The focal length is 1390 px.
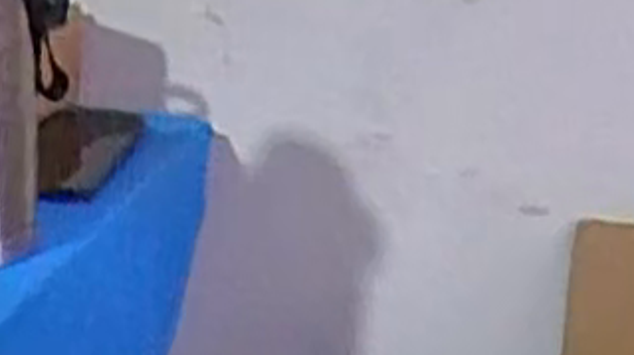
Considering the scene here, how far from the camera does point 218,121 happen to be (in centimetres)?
107.8

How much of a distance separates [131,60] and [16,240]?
0.32 metres

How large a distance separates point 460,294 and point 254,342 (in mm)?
165

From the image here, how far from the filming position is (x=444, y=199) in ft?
3.43

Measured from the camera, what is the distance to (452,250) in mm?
1074

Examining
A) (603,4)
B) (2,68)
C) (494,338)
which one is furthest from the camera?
(494,338)

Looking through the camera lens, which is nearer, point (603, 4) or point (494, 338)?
point (603, 4)

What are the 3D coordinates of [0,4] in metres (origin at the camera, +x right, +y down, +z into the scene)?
(-0.174, -0.095, 0.760)

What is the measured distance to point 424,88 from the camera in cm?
102.2

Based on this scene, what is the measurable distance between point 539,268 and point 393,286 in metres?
0.12

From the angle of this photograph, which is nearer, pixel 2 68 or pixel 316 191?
pixel 2 68

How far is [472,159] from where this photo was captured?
1.02 metres

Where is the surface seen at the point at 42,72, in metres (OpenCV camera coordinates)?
(-0.159, -0.061, 0.798)

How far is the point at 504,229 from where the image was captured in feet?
3.49

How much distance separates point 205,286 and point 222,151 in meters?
0.10

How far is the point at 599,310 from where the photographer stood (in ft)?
3.28

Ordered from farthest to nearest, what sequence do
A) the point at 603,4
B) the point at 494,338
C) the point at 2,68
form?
the point at 494,338 > the point at 603,4 > the point at 2,68

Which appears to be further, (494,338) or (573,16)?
(494,338)

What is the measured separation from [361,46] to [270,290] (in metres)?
0.20

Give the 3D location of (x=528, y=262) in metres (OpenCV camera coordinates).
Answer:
(0.164, 0.066, 1.089)

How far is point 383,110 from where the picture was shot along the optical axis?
104.4 centimetres

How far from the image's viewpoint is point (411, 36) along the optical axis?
1.02 m

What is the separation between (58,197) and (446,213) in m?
0.32
